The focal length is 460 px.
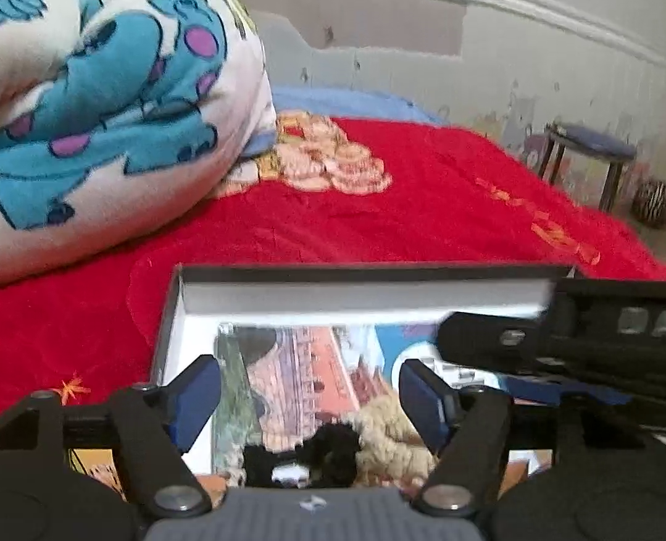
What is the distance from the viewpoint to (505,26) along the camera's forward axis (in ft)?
4.172

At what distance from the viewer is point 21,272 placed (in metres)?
0.312

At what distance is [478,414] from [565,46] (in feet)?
5.758

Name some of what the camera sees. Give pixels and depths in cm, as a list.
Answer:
- shallow black box (357, 273): 32.8 cm
- cream fluffy scrunchie (391, 445): 21.3 cm
- folded cartoon-print quilt (10, 109): 30.3 cm
- blue stool (589, 151): 113.5 cm
- black fluffy scrunchie (314, 451): 20.5 cm
- dark ball (652, 204): 184.9 cm

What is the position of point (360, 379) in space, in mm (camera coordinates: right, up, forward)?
(17, -68, 281)

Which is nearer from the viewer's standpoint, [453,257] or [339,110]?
[453,257]

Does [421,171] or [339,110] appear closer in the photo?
[421,171]

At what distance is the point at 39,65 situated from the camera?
303 mm

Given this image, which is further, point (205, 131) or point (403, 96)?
point (403, 96)

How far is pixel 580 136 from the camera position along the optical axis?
1179mm

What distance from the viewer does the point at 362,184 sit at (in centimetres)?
53.3

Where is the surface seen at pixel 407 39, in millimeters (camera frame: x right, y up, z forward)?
(220, 660, 1191)

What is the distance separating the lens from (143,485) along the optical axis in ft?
0.201

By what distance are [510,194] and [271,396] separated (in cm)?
45.1

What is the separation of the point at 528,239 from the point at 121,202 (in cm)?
39.7

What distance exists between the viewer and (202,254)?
1.261ft

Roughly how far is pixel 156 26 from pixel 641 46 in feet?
6.825

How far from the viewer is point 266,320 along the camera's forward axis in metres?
0.314
